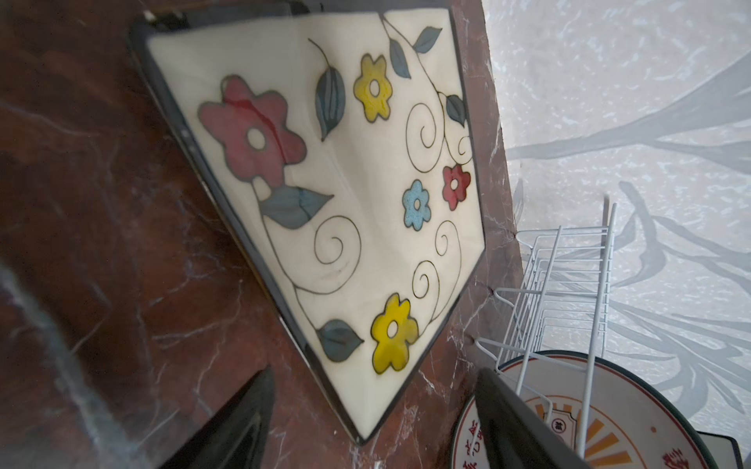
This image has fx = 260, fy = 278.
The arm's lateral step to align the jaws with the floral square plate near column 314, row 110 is 3 cm left.
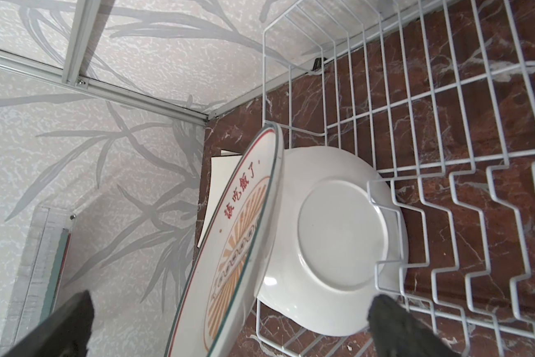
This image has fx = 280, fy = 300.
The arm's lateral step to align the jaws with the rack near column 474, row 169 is 26 cm right.
